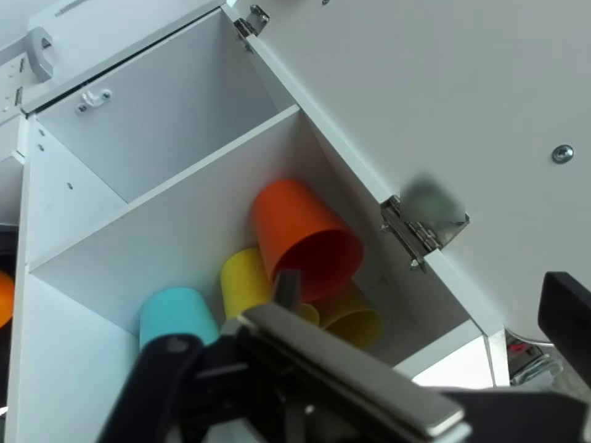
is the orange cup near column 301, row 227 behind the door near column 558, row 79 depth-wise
yes
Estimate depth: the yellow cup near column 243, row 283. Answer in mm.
The camera is 387 millimeters from the yellow cup near column 243, row 283.
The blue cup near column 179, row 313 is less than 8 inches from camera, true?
no
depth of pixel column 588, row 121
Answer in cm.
I'd say 20.3 centimeters.
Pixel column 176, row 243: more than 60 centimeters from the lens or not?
no
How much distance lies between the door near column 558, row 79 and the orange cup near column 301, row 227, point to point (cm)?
The distance is about 18.9 centimeters.
